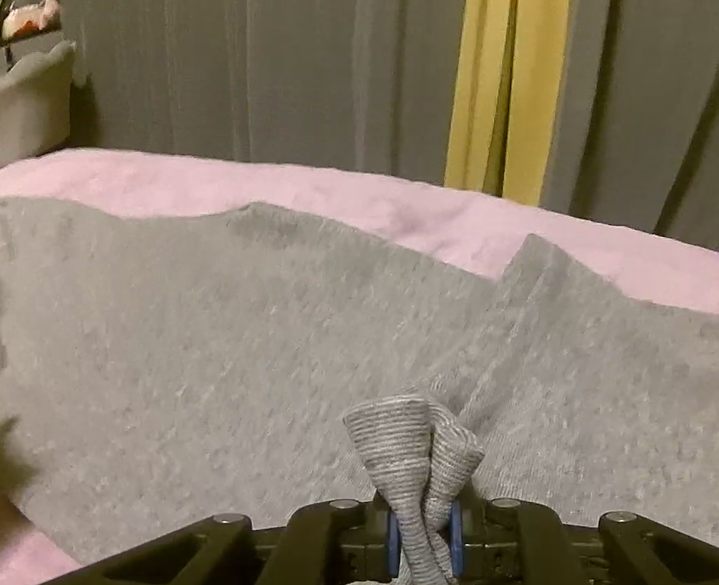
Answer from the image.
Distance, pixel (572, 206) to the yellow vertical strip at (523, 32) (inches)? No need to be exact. 16 in
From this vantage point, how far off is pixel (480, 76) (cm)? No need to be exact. 102 cm
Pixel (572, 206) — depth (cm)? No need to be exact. 109 cm
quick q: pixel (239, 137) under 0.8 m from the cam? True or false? False
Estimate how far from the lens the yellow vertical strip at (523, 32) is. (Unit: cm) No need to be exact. 96 cm
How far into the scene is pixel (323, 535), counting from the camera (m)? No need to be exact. 0.08 m
